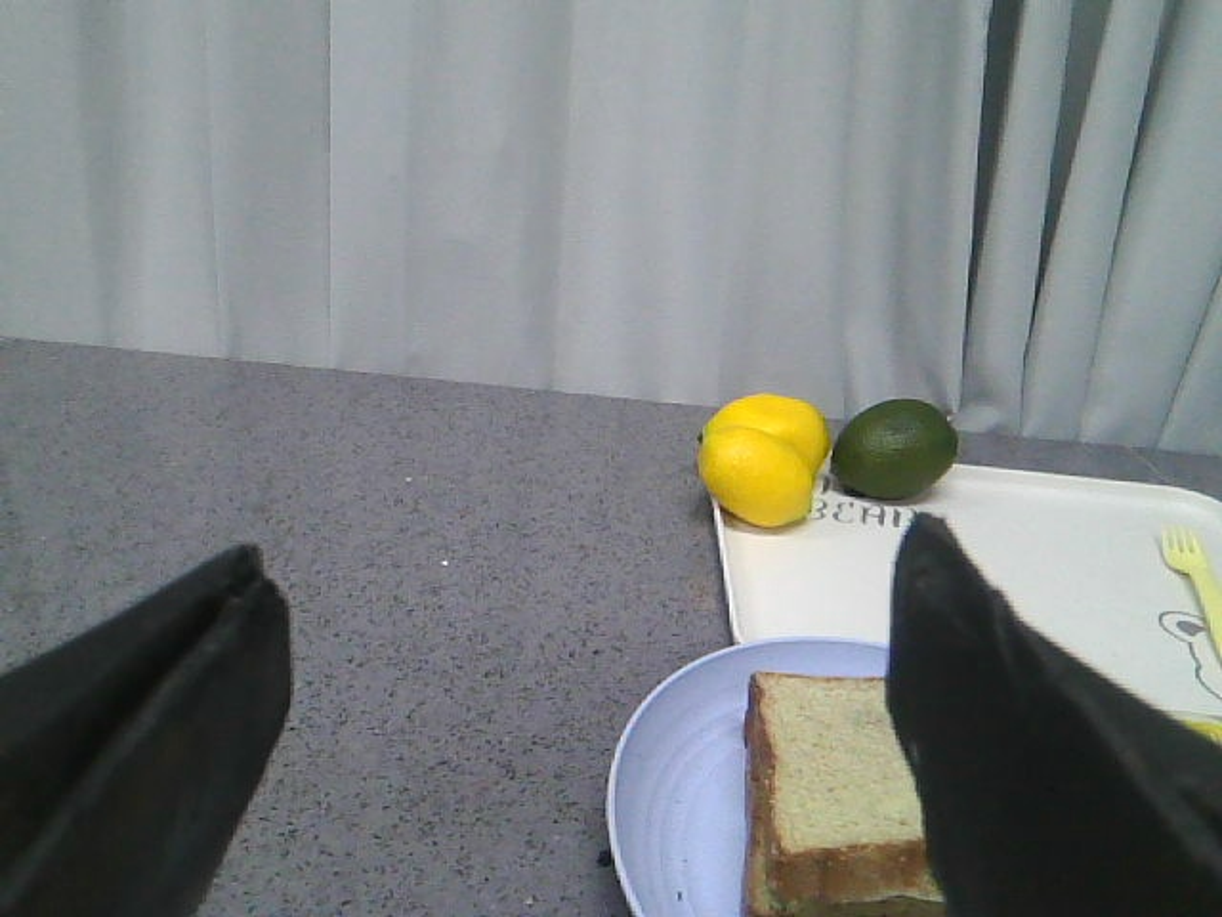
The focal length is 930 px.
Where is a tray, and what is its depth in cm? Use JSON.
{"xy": [1062, 543], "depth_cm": 63.1}
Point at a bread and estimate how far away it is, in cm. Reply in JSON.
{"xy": [833, 807], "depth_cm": 33.7}
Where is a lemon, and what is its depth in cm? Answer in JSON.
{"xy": [753, 472], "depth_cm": 57.6}
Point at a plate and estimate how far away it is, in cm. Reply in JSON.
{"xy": [676, 784], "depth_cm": 38.6}
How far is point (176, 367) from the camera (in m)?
0.76
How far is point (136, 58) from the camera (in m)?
0.69
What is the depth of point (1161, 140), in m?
0.69
